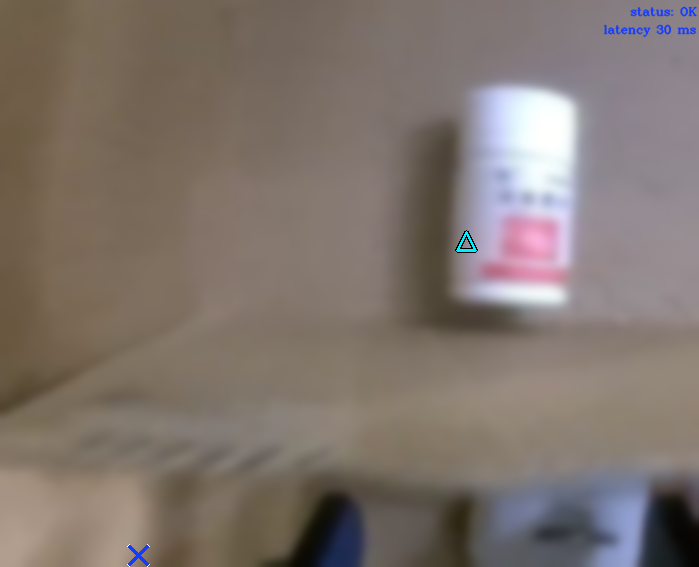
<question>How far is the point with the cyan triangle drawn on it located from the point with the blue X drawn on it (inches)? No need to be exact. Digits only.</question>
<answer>4</answer>
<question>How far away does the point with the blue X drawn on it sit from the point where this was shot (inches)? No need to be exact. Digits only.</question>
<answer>5</answer>
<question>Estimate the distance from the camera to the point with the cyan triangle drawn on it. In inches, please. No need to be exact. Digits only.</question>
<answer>5</answer>
